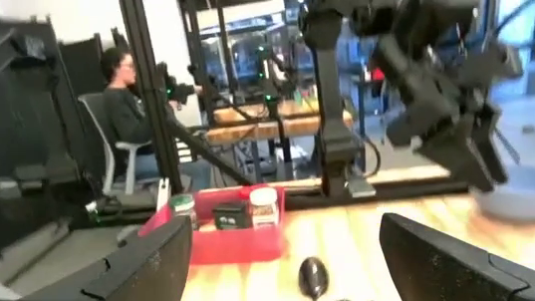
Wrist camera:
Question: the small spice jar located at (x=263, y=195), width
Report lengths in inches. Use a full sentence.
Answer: The span of the small spice jar located at (x=263, y=195) from edge to edge is 2 inches.

